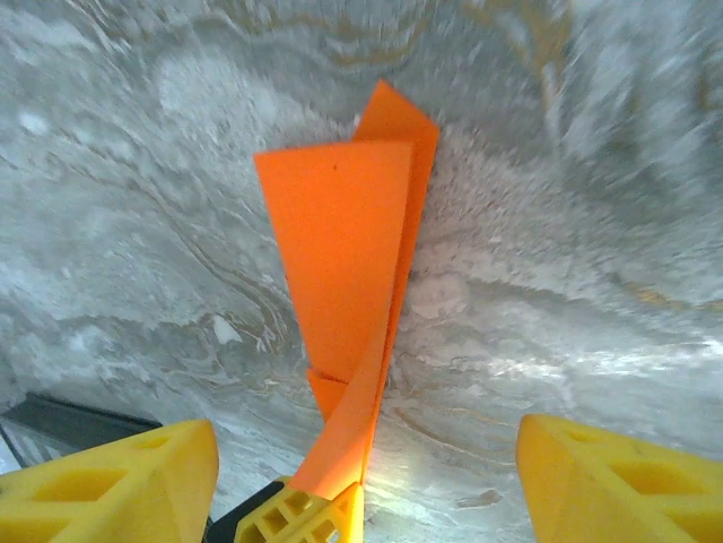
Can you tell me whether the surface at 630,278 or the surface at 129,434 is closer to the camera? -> The surface at 630,278
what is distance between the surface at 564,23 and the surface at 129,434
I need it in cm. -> 39.4 cm
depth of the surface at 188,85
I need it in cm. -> 18.0 cm
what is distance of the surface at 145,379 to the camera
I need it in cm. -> 32.8 cm
